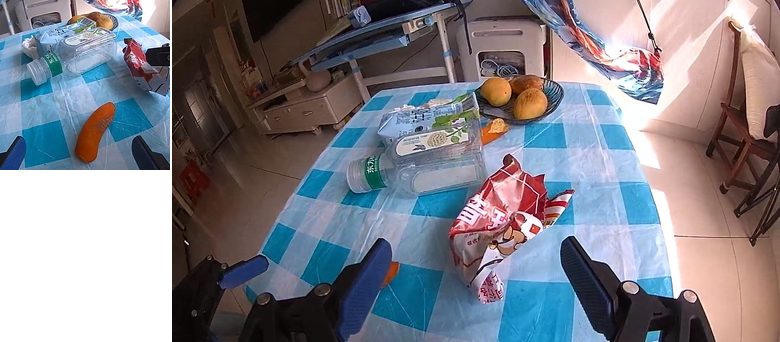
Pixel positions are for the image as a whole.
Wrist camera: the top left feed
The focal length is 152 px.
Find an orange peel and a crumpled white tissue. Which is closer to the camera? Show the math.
Orange peel: pixel (95, 132), depth: about 16.5 cm
Crumpled white tissue: pixel (29, 48), depth: about 30.2 cm
Depths: 16.5 < 30.2
Answer: orange peel
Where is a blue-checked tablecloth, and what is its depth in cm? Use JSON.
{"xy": [39, 109], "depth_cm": 21.6}
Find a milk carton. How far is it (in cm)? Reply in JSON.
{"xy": [44, 40], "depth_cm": 25.3}
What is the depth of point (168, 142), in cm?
15.4
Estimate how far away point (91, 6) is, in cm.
88.3
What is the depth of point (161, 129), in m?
0.169
